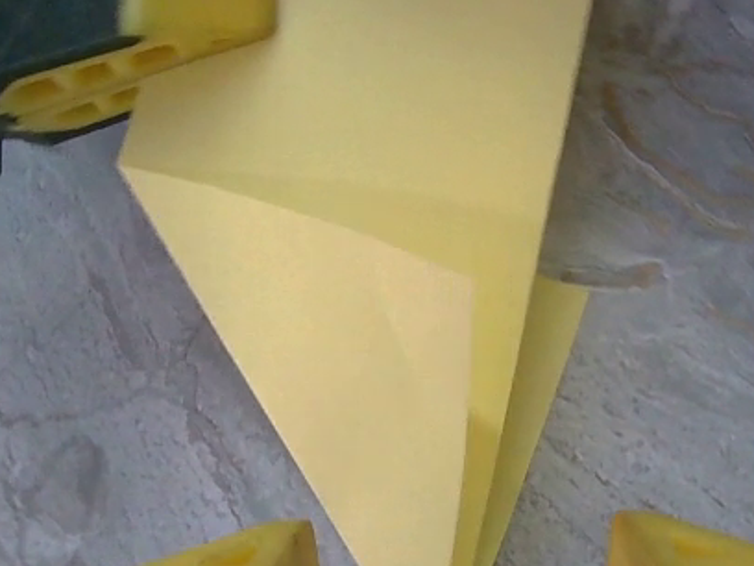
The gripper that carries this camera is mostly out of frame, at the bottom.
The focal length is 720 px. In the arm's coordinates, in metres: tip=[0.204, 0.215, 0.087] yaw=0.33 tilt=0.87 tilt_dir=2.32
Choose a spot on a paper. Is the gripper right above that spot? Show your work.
Paper: at (344, 176)
Where the gripper would land: (609, 537)
Offset right in the picture ~ -0.045 m
Offset up in the picture ~ 0.079 m
Picture right, in the arm's axes = (cos(yaw), sin(yaw)) = (cos(0.33), sin(0.33)) = (0.946, 0.324)
Picture up, in the arm's axes = (-sin(yaw), cos(yaw)) = (-0.324, 0.946)
Move = offset right * picture right + offset up * picture up = -0.045 * (0.946, 0.324) + 0.079 * (-0.324, 0.946) = (-0.068, 0.060) m
Target = tip + move = (0.204, 0.215) + (-0.068, 0.060) = (0.136, 0.275) m
Length of the move = sqrt((-0.068)**2 + 0.060**2) = 0.091 m
Lined up (within 0.02 m)? 0.091 >= 0.02, so no
